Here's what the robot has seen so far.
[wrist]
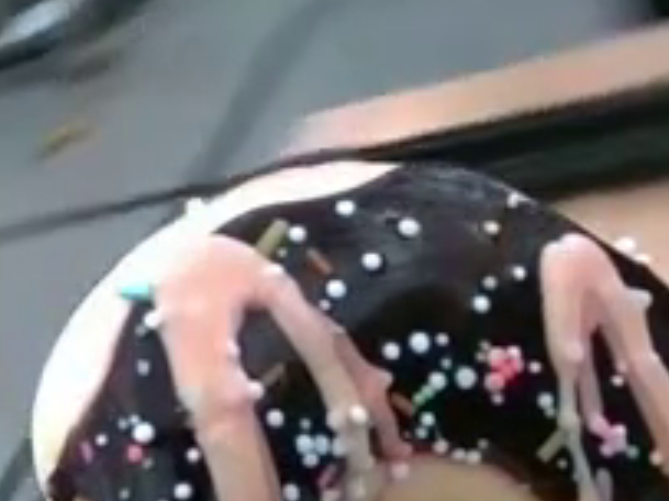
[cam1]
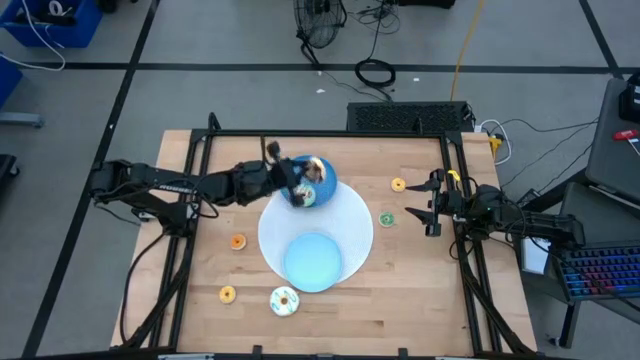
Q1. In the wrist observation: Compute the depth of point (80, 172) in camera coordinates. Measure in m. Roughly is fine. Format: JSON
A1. {"answer_m": 3.7}

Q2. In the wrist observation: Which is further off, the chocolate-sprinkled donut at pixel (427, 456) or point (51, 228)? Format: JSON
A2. {"answer": "point (51, 228)"}

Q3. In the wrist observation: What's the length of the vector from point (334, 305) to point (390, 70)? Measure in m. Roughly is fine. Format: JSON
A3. {"answer_m": 3.3}

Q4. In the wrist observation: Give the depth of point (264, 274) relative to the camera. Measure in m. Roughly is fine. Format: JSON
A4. {"answer_m": 0.1}

